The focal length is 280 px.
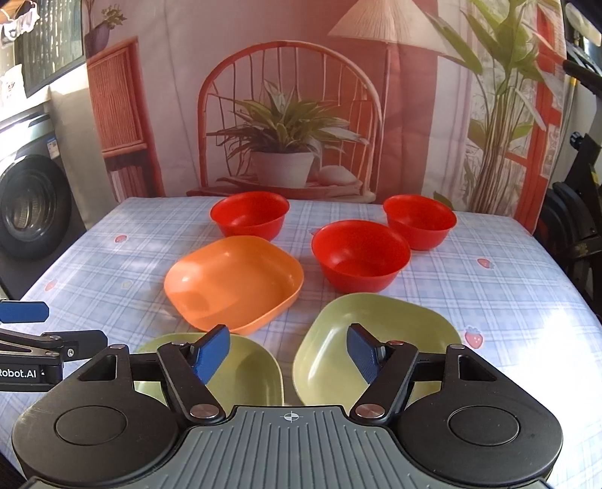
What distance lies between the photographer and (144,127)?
577 mm

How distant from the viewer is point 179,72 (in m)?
0.49

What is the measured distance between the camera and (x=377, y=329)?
27.3cm

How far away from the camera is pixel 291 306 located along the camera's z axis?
12.43 inches

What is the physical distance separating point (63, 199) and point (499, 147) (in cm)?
171.1

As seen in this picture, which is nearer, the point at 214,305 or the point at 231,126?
the point at 214,305

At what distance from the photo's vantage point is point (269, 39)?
17.08 inches

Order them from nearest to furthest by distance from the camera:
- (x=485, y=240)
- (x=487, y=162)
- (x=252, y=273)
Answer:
(x=252, y=273)
(x=485, y=240)
(x=487, y=162)

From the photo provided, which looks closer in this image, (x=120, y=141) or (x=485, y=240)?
(x=485, y=240)

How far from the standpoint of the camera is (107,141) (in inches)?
23.73

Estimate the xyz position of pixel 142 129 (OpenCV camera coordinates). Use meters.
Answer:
(-0.376, -0.333, 0.580)

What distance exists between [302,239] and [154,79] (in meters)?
0.52

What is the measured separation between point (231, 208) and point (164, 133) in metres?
0.35

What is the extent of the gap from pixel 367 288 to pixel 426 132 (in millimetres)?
444

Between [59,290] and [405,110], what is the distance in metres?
0.74

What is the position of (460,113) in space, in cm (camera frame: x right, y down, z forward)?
(37.4, -32.4, 47.2)

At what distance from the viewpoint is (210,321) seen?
29.5 centimetres

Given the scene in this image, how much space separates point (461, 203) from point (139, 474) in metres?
0.75

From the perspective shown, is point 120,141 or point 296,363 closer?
point 296,363

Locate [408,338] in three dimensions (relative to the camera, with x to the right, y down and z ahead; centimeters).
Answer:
(11.9, 7.9, 26.0)

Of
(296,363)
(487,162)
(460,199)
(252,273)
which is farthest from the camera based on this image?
(460,199)

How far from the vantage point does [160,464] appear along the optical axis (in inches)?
1.47

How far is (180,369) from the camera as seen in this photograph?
7.3 centimetres
